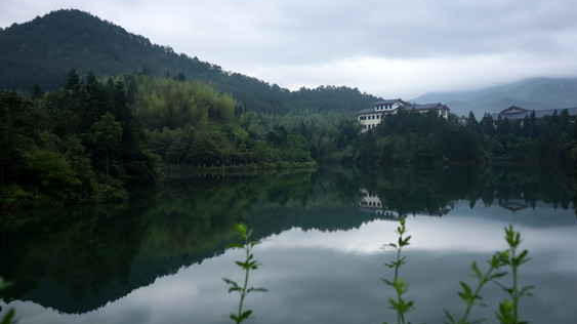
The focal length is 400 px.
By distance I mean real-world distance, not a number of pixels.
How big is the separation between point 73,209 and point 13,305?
11.1m

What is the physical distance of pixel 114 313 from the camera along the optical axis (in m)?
6.23

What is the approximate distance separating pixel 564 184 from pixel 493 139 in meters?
42.1

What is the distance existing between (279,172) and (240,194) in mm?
26591

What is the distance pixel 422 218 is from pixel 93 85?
23227 mm

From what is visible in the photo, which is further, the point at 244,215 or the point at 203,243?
the point at 244,215

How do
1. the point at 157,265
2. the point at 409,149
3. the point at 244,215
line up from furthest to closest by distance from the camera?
the point at 409,149 > the point at 244,215 > the point at 157,265

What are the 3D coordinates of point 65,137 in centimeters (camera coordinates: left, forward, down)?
(1280, 2334, -137)

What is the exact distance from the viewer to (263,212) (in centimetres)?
1611

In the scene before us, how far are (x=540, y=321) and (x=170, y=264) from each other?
7015 mm

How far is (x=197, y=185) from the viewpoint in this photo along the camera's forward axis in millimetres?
29768

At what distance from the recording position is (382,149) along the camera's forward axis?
63.4m

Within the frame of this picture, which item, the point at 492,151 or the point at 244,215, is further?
the point at 492,151

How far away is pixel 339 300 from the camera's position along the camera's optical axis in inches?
251

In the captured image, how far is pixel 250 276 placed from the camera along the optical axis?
781cm

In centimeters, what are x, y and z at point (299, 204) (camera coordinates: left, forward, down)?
(-53, 1883, 200)

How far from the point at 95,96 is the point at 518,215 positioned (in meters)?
25.2

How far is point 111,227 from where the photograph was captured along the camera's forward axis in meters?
13.0

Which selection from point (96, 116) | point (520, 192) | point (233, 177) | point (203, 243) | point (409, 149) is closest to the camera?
point (203, 243)

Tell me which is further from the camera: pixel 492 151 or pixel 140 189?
pixel 492 151

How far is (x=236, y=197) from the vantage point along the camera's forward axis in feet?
69.3

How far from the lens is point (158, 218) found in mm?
14445

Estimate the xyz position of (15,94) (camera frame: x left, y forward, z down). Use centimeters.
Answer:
(1466, 2200, -360)
